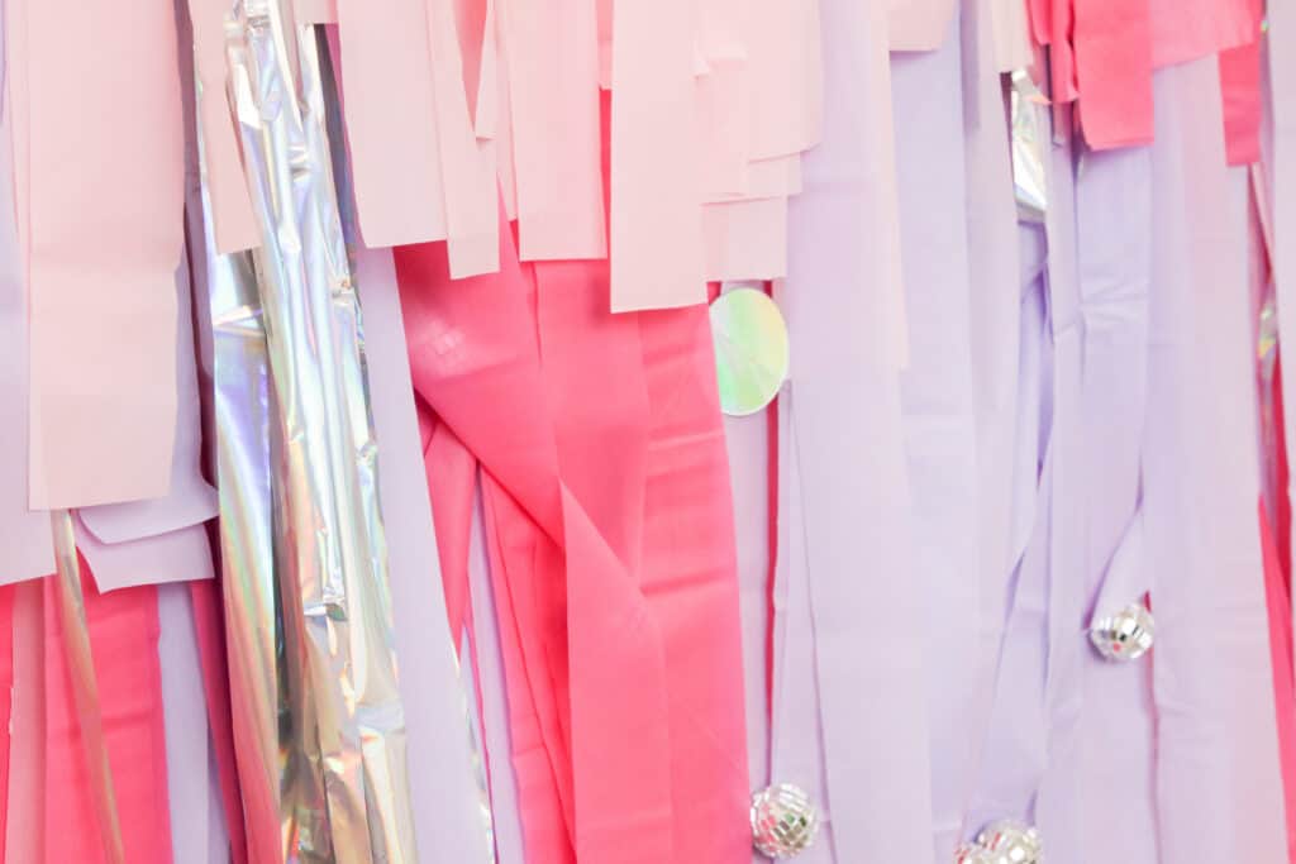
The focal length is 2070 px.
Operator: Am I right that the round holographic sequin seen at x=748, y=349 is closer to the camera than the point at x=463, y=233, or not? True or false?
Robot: false
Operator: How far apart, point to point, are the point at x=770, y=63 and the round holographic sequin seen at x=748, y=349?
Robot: 158 millimetres
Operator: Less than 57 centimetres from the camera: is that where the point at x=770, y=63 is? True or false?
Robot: false
